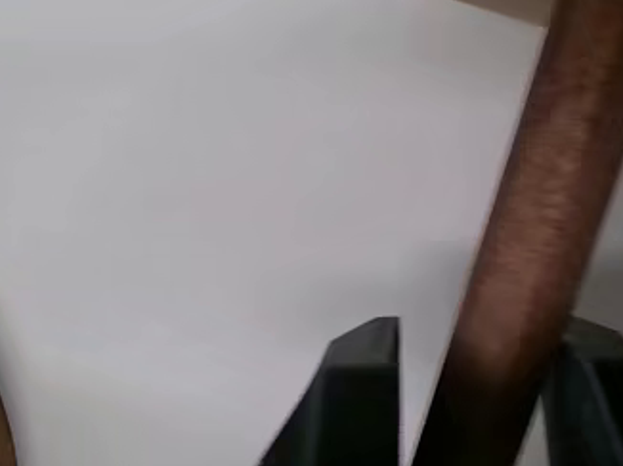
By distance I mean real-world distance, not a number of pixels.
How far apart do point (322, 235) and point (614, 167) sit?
0.07 metres

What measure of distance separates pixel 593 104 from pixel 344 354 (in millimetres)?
35

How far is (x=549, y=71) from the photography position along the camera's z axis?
74 mm

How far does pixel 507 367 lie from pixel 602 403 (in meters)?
0.01

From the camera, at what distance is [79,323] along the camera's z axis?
0.526 feet

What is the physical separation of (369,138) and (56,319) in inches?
3.08

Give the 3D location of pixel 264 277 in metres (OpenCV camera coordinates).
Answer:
(-0.009, 0.009, 0.145)

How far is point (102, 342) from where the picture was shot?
0.520ft

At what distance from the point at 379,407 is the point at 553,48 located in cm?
3.9

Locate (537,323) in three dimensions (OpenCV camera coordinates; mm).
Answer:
(23, 9, 76)

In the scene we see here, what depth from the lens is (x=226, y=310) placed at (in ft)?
0.49

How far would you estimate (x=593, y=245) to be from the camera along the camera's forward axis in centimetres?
7.6

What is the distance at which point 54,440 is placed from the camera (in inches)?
6.39

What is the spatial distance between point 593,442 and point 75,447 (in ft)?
0.40

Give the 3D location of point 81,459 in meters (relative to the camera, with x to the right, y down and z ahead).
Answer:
(-0.048, 0.047, 0.160)

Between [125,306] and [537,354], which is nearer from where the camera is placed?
[537,354]

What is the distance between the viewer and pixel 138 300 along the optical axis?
155 mm

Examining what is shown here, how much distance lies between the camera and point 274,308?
0.474ft

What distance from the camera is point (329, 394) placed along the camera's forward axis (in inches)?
2.72
